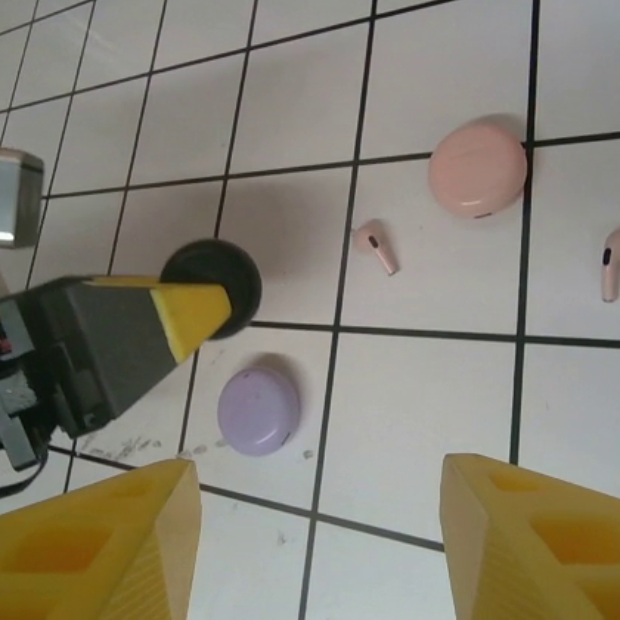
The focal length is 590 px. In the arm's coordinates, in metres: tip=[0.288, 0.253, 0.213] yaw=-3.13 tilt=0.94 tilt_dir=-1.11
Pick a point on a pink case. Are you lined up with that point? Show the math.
Pink case: pixel (477, 164)
Going straight down, the gripper lands at: (552, 481)
Gap right in the image ≈ -0.008 m
Gap up in the image ≈ 0.148 m
Image right, in the arm's axes = (cos(yaw), sin(yaw)) = (cos(-3.13), sin(-3.13)) = (-1.000, -0.012)
Image up, in the arm's axes = (-sin(yaw), cos(yaw)) = (0.012, -1.000)
Move = gap right × image right + gap up × image up = -0.008 × (-1.000, -0.012) + 0.148 × (0.012, -1.000) = (0.010, -0.148) m
Target = tip + move = (0.288, 0.253) + (0.010, -0.148) = (0.298, 0.105) m
Distance to move = √(0.010² + (-0.148)²) = 0.148 m
Lined up (within 0.02 m)? 0.148 ≥ 0.02, so no
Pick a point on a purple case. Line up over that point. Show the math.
Purple case: pixel (259, 406)
Going straight down, the gripper lands at: (552, 481)
Gap right in the image ≈ -0.143 m
Gap up in the image ≈ 0.042 m
Image right, in the arm's axes = (cos(yaw), sin(yaw)) = (cos(-3.13), sin(-3.13)) = (-1.000, -0.012)
Image up, in the arm's axes = (-sin(yaw), cos(yaw)) = (0.012, -1.000)
Move = gap right × image right + gap up × image up = -0.143 × (-1.000, -0.012) + 0.042 × (0.012, -1.000) = (0.144, -0.040) m
Target = tip + move = (0.288, 0.253) + (0.144, -0.040) = (0.432, 0.213) m
Distance to move = √(0.144² + (-0.040)²) = 0.149 m
Lined up before moving (within 0.02 m)? 0.149 ≥ 0.02, so no
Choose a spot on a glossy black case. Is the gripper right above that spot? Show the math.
Glossy black case: pixel (211, 281)
Going straight down, the gripper lands at: (552, 481)
Gap right in the image ≈ -0.123 m
Gap up in the image ≈ 0.091 m
Image right, in the arm's axes = (cos(yaw), sin(yaw)) = (cos(-3.13), sin(-3.13)) = (-1.000, -0.012)
Image up, in the arm's axes = (-sin(yaw), cos(yaw)) = (0.012, -1.000)
Move = gap right × image right + gap up × image up = -0.123 × (-1.000, -0.012) + 0.091 × (0.012, -1.000) = (0.124, -0.090) m
Target = tip + move = (0.288, 0.253) + (0.124, -0.090) = (0.412, 0.163) m
Distance to move = √(0.124² + (-0.090)²) = 0.153 m
Lined up (within 0.02 m)? 0.153 ≥ 0.02, so no
